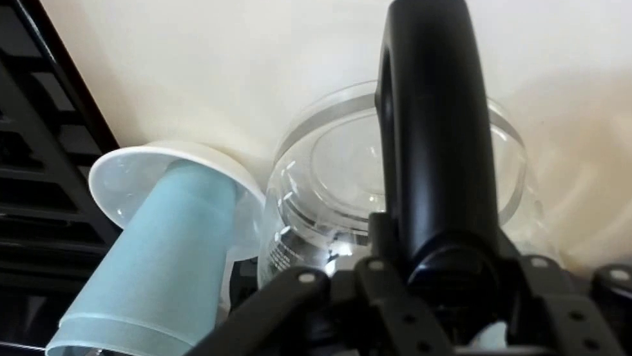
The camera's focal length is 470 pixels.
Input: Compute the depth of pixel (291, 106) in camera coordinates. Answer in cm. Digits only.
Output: 30.4
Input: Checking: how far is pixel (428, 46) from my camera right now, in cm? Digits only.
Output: 14.5
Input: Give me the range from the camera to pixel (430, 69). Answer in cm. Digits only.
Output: 14.2
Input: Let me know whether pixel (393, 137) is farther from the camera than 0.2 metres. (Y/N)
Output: N
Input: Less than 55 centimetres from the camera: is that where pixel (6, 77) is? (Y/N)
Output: Y
